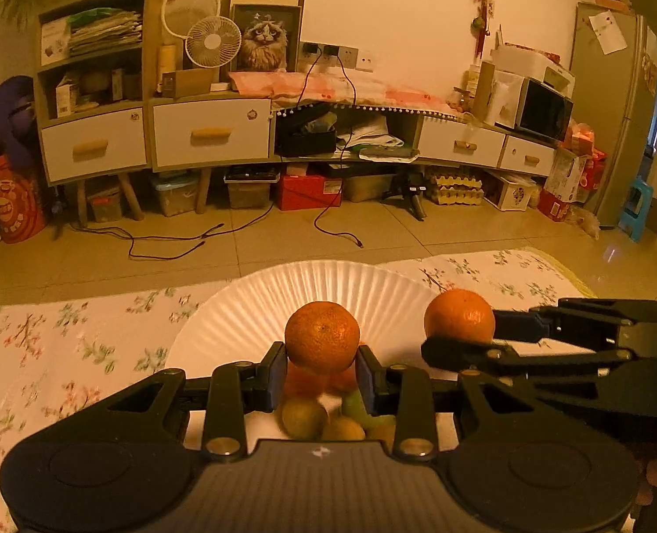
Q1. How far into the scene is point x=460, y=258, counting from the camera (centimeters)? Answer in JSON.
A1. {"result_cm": 36.1}

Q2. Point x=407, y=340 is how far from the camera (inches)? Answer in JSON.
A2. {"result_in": 9.1}

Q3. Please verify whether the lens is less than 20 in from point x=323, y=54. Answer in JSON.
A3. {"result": false}

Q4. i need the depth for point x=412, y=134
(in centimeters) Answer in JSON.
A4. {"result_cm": 110.6}

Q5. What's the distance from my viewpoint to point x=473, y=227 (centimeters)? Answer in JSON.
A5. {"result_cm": 122.8}

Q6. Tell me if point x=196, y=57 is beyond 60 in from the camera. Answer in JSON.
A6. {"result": false}

